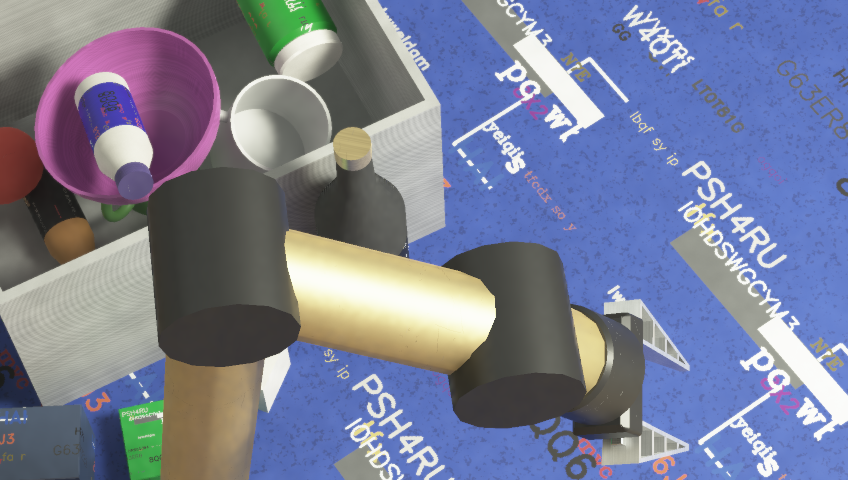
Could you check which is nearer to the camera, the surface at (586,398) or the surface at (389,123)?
The surface at (586,398).
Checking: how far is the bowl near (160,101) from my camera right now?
1.94 meters.
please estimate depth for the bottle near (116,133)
1.83 meters.
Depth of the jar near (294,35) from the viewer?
1.92 meters.
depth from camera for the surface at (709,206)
2.03 meters.
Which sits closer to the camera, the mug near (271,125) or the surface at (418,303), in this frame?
The surface at (418,303).
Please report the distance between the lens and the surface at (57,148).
1.91 meters.
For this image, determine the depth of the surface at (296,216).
1.87 meters.
